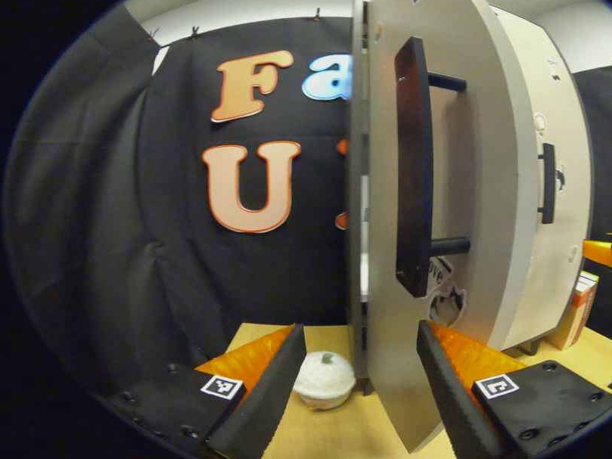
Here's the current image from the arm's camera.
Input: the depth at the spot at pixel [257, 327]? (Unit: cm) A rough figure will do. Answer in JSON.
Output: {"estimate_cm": 81}
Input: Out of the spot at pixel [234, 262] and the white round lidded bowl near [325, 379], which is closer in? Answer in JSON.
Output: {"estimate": "white round lidded bowl near [325, 379]"}
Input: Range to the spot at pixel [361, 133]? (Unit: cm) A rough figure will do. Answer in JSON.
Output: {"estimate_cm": 30}
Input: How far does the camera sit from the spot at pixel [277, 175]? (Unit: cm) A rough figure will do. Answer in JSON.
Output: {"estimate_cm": 72}
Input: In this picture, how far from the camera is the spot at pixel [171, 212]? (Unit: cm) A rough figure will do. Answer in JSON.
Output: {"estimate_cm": 76}
